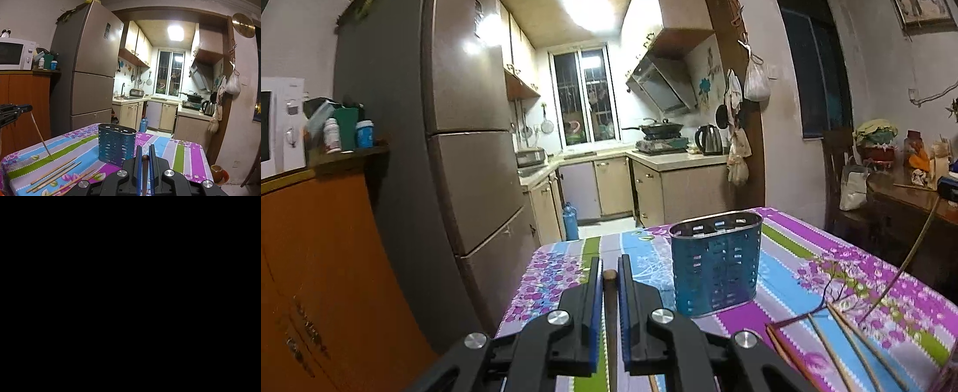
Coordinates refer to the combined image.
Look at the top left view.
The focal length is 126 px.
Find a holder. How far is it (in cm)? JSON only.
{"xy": [116, 144], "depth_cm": 41.8}
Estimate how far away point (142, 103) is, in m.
2.747
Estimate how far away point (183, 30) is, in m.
2.026
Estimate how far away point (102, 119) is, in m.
1.253
